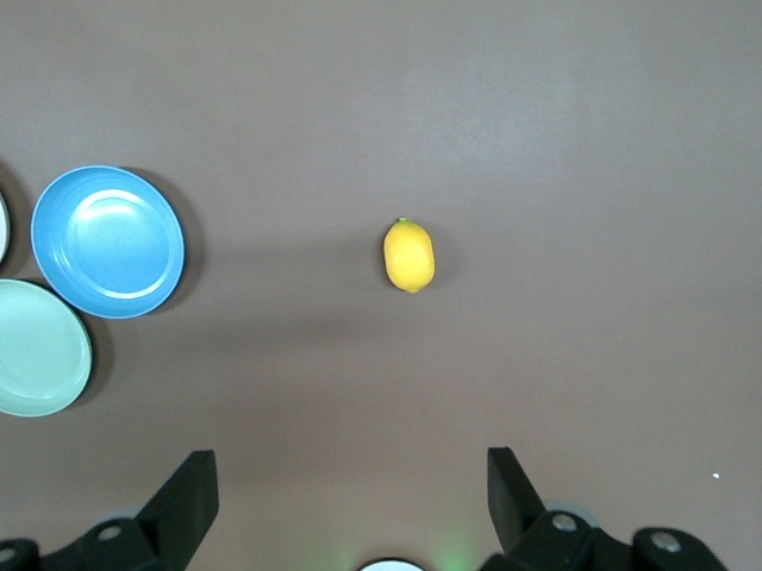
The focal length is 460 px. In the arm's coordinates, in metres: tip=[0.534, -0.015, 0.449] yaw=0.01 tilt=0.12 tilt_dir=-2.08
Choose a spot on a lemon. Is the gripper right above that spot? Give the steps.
Lemon: pixel (408, 252)
Where the gripper would land: (390, 265)
Error right in the image ~ 0.022 m
Error up in the image ~ 0.017 m
Image right, in the arm's axes = (cos(yaw), sin(yaw)) = (cos(0.01), sin(0.01)) = (1.000, 0.010)
Image up, in the arm's axes = (-sin(yaw), cos(yaw)) = (-0.010, 1.000)
Move = error right * image right + error up * image up = 0.022 * (1.000, 0.010) + 0.017 * (-0.010, 1.000) = (0.022, 0.017) m
Target = tip + move = (0.534, -0.015) + (0.022, 0.017) = (0.556, 0.002) m
Length of the move = sqrt(0.022**2 + 0.017**2) = 0.028 m
Lined up (within 0.02 m)? 0.028 >= 0.02, so no
